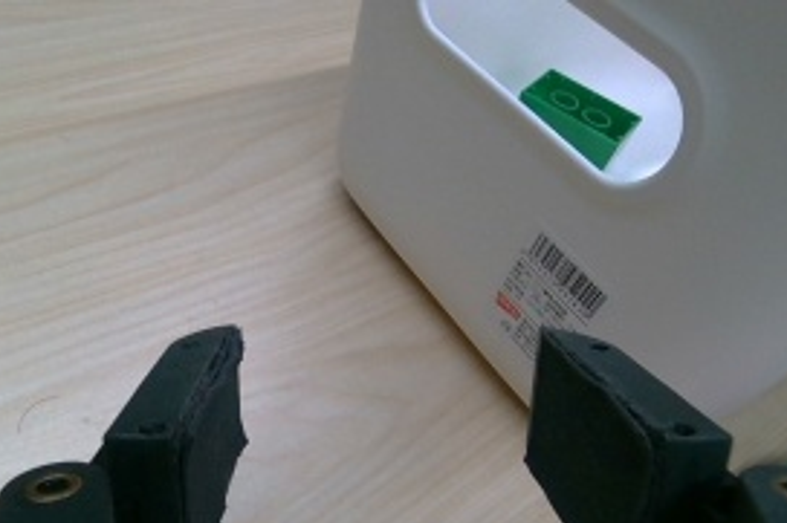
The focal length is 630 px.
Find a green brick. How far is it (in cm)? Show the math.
Pixel: (594, 122)
Endpoints: (538, 82), (621, 144)
Apparent size = sqrt((621 - 538)^2 + (144 - 82)^2) = 104 px
Real size: about 4.7 cm
Depth = focal length * real size / apparent size = 630 * 4.7 / 104 = 28.5 cm
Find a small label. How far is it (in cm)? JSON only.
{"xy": [551, 296], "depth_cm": 16.6}
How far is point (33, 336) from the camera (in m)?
0.190
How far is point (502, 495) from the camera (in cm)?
18.7
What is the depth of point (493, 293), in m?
0.185
